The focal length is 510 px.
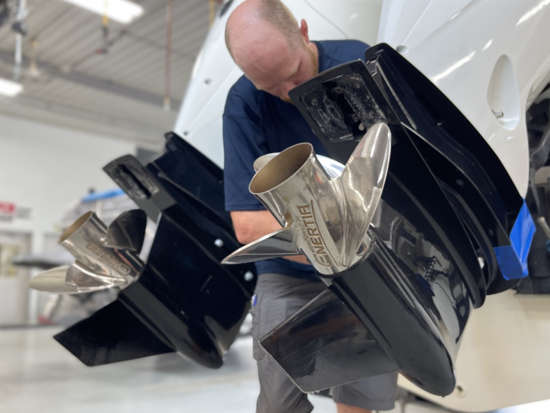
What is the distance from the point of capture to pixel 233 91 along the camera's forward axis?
3.95ft

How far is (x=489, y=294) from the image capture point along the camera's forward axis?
117cm

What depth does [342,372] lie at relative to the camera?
981 mm

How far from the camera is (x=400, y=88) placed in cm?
91

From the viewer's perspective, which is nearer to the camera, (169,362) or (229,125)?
(229,125)

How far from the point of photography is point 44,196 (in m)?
11.3

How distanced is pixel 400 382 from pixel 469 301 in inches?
32.6

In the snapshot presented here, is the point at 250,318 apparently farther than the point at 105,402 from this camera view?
Yes

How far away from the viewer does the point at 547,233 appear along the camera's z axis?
1218 mm

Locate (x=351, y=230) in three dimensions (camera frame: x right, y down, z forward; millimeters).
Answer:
(111, 35, 751)

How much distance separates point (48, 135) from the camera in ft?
38.0

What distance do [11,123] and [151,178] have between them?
11123 mm

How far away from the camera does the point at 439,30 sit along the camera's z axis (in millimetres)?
1015

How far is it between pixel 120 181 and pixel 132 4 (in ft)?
18.7

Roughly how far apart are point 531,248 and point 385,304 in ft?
2.07

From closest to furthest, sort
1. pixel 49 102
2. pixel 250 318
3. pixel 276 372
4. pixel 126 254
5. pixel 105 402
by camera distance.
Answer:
pixel 276 372 → pixel 126 254 → pixel 105 402 → pixel 250 318 → pixel 49 102

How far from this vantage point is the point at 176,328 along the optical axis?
1.46m

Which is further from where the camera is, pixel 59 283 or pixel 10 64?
pixel 10 64

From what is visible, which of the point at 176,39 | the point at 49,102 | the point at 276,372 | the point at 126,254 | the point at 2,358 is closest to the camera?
the point at 276,372

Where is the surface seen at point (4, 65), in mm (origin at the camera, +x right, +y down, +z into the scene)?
(-4885, -2546, 9106)

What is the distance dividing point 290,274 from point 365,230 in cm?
49

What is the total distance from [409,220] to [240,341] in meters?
6.59

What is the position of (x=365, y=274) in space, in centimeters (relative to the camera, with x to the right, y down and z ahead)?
(14, 11, 82)
